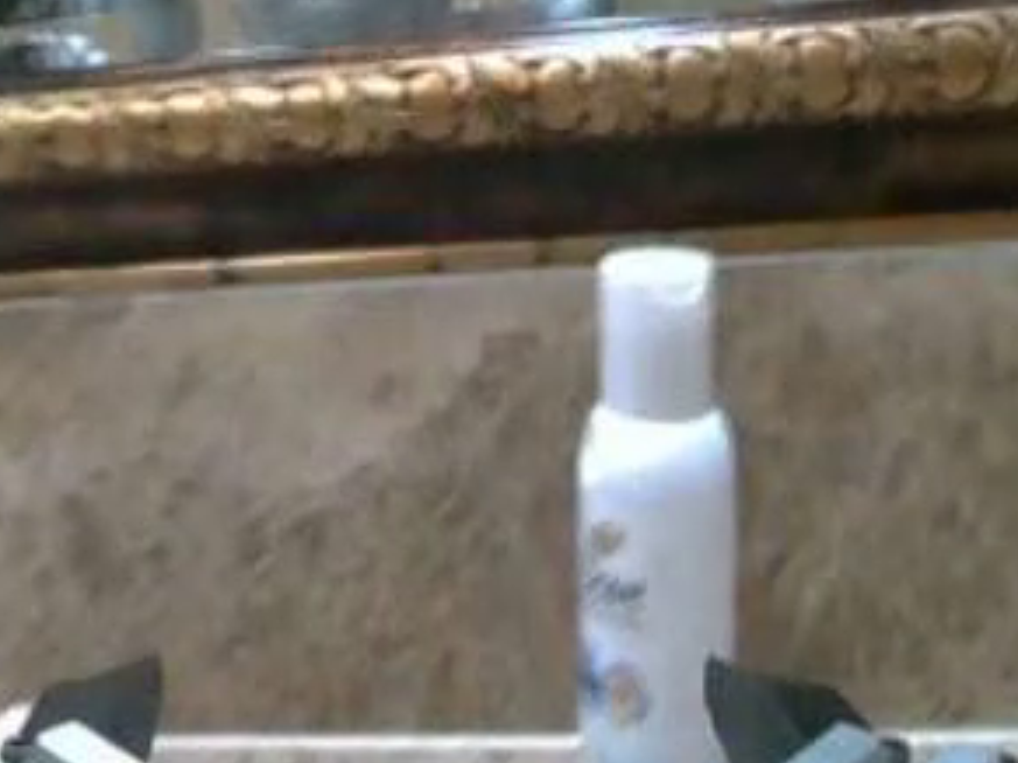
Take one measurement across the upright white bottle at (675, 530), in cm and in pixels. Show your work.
True size ≈ 3.9 cm
Edges: (575, 530), (736, 530)
Size in pixels = 736 - 575 = 161 px
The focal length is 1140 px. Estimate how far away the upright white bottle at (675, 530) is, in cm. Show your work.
Distance from the camera = focal length * true size / size in pixels = 1140 * 3.9 / 161 = 27.6 cm
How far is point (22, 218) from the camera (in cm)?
39.4
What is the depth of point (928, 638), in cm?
35.9
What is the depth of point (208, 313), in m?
0.390
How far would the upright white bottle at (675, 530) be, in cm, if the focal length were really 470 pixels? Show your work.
Distance from the camera = focal length * true size / size in pixels = 470 * 3.9 / 161 = 11.4 cm
